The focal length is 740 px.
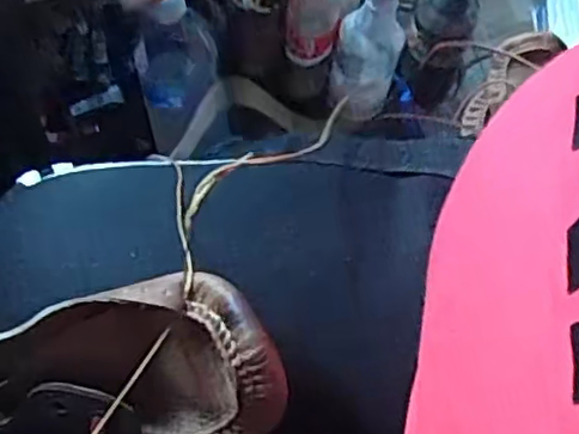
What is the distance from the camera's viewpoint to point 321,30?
2.589 ft

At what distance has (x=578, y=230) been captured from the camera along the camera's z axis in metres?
0.18

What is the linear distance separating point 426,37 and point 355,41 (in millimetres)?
83

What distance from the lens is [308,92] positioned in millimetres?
862

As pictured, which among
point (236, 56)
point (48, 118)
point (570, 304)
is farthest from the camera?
point (236, 56)

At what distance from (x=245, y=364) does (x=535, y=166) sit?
120mm

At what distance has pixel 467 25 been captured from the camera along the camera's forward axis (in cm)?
78.3

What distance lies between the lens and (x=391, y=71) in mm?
833

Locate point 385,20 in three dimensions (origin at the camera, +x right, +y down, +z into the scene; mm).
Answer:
(97, -196, 760)

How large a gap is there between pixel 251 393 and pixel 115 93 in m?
0.59

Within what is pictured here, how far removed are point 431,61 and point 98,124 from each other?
371mm

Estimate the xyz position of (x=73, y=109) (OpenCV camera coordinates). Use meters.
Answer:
(-0.226, -0.111, 0.782)

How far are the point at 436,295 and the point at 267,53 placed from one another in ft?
2.08

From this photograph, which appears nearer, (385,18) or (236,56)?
(385,18)

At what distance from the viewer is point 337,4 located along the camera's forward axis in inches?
30.54

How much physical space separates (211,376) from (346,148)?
4.86 inches

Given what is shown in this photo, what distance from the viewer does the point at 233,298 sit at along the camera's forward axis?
0.27 metres

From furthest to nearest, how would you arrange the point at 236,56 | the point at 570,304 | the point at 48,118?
the point at 236,56 > the point at 48,118 > the point at 570,304

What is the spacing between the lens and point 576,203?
0.597 feet

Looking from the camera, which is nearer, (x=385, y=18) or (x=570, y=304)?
(x=570, y=304)

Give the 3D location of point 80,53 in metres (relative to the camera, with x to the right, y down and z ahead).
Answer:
(-0.219, -0.170, 0.788)

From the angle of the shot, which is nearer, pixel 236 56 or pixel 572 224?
pixel 572 224

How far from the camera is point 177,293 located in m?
0.27
